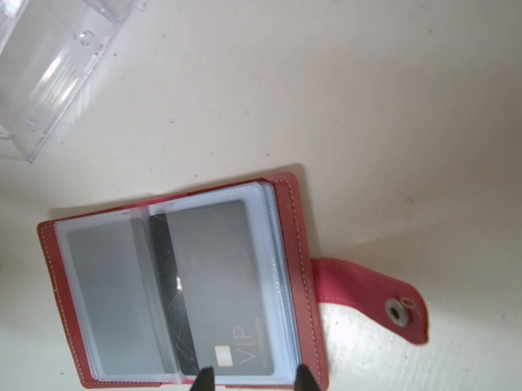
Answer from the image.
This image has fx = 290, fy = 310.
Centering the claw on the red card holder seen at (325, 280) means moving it 1.4 in right and 0.1 in up.
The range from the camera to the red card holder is 5.5 in.
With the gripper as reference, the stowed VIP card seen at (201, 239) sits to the left.
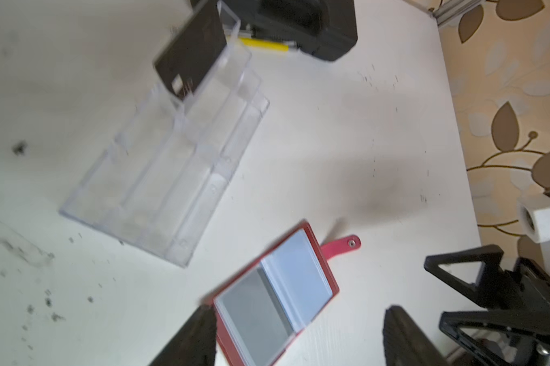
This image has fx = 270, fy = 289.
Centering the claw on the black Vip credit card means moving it 3.6 in left and 2.6 in up.
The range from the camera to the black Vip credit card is 8.7 in.
